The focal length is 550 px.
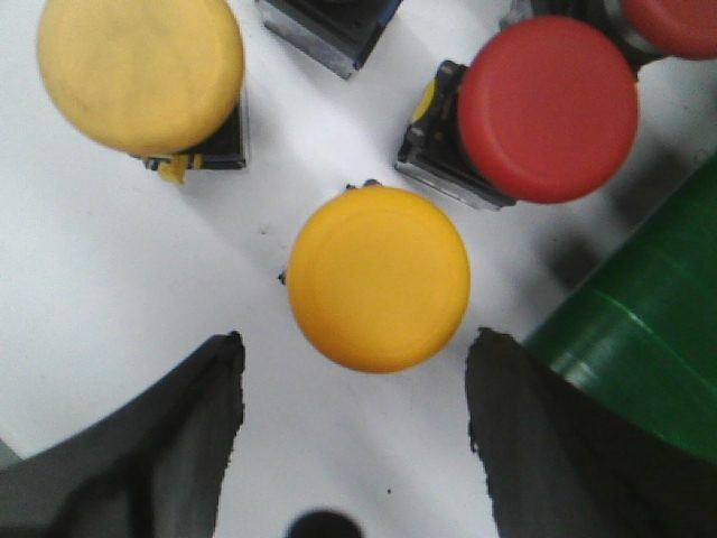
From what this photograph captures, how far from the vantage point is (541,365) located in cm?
10.2

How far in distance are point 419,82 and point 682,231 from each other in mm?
96

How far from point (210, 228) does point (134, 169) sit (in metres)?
0.030

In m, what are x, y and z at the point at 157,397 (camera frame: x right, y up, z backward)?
(-0.033, -0.025, -0.090)

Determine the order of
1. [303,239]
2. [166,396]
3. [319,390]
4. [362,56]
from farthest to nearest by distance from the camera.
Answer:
[319,390], [362,56], [303,239], [166,396]

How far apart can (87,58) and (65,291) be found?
9.6cm

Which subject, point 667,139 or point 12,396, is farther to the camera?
point 667,139

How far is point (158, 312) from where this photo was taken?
7.06 inches

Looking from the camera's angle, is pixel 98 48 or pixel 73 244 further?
pixel 73 244

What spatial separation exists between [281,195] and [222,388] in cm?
9.0

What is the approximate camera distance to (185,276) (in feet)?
0.590

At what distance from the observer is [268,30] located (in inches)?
7.08

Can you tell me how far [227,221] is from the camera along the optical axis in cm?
18.1

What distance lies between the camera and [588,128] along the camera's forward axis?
11.4cm

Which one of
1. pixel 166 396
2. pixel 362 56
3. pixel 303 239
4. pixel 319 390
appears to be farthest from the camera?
pixel 319 390

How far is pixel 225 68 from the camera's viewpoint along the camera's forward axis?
109 mm

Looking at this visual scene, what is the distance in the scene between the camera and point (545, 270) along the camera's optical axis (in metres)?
0.194

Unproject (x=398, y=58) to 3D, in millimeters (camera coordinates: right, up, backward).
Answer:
(13, 62, -185)

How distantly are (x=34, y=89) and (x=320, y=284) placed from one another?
0.125 m

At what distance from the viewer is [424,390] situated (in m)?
0.191

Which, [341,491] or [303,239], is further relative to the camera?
[341,491]

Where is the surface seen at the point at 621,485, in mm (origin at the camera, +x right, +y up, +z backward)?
(31, -28, -65)

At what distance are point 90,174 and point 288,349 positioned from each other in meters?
0.085
